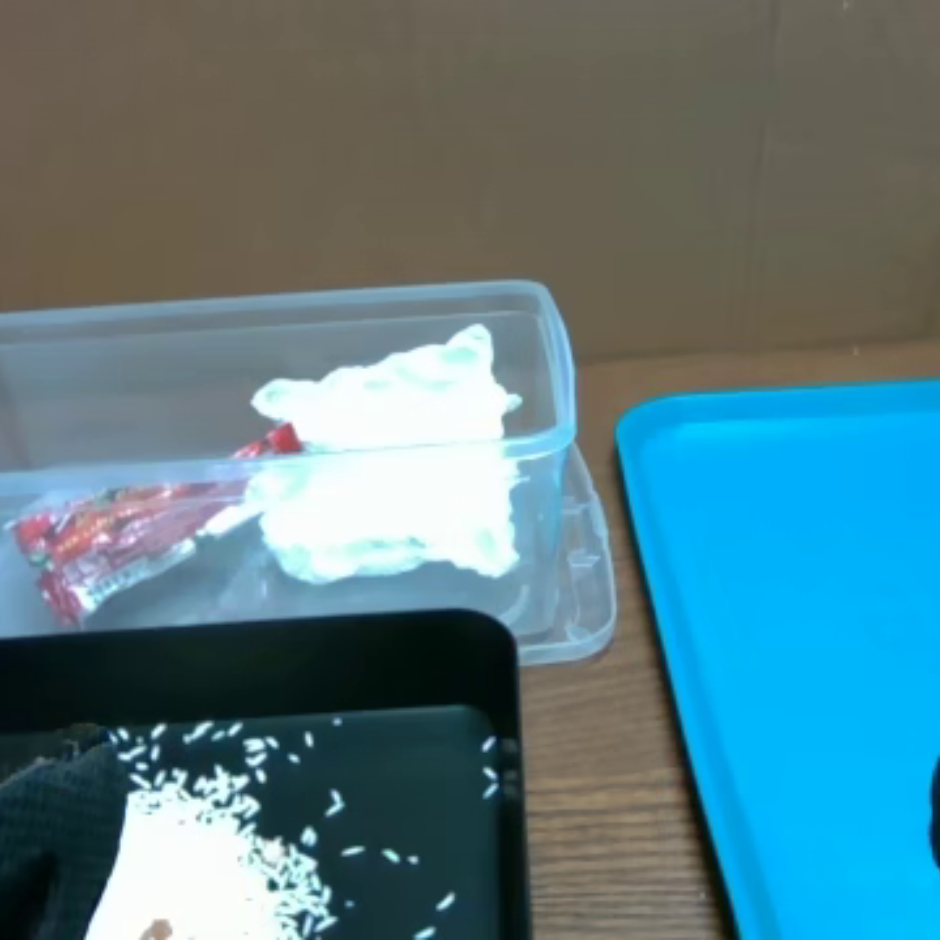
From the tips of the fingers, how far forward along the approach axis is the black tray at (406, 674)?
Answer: It's 0.183 m.
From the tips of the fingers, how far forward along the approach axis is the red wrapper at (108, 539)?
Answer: It's 0.193 m.
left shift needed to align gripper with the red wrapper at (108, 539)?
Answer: Yes.
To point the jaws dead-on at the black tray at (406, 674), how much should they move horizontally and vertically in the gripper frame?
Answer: The gripper should go 0.048 m to the left and 0.137 m down.
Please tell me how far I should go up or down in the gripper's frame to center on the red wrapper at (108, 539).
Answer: Move the gripper 0.084 m down.
